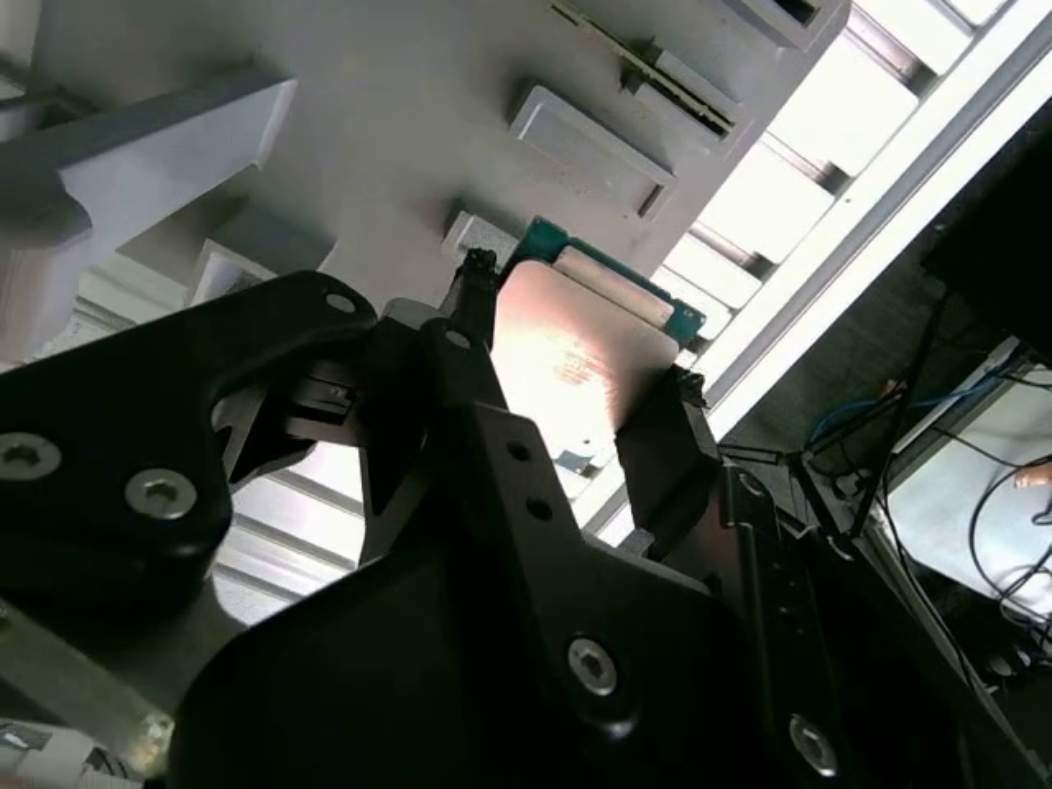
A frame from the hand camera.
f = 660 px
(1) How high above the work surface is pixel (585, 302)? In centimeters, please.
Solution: 11.2 centimetres.
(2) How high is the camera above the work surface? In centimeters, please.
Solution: 23.5 centimetres.
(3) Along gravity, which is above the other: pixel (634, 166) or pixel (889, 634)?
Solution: Pixel (889, 634).
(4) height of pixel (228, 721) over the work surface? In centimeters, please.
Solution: 20.7 centimetres.
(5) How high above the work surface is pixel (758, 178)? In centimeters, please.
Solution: 0.0 centimetres.
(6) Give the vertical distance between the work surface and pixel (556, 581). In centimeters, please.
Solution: 19.0 centimetres.
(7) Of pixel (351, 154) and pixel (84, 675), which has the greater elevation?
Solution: Pixel (84, 675).
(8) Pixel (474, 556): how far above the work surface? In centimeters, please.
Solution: 18.4 centimetres.
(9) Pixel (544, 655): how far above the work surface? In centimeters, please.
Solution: 19.9 centimetres.
